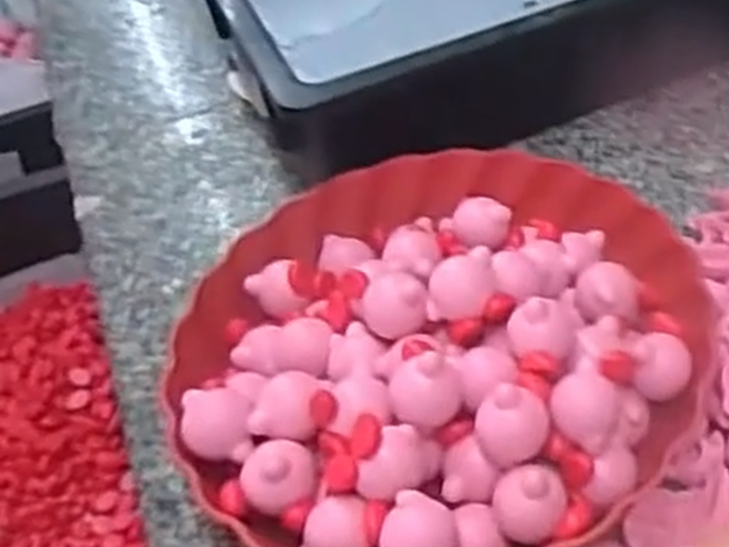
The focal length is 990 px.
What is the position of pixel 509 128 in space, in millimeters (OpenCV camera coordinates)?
(90, -90, 607)

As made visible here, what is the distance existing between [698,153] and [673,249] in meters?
0.14

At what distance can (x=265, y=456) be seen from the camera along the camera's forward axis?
0.42 m

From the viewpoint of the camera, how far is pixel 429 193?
21.53 inches

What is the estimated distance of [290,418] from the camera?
0.43 m

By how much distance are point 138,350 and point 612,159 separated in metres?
0.28

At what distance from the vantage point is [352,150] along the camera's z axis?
22.47 inches

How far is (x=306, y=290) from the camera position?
50.6cm

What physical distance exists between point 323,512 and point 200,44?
0.43 metres

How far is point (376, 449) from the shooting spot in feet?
1.30

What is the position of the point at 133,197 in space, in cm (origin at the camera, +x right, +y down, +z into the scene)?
(-13.1, -4.7, 63.0)

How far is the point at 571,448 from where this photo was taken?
39.7cm

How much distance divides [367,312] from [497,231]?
86 millimetres

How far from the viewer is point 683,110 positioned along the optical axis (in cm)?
60.5

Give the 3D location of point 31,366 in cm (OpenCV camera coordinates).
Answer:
(-24.0, 6.6, 83.1)

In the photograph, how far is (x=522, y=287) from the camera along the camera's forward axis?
1.477 feet

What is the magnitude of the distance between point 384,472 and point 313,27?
1.349 ft
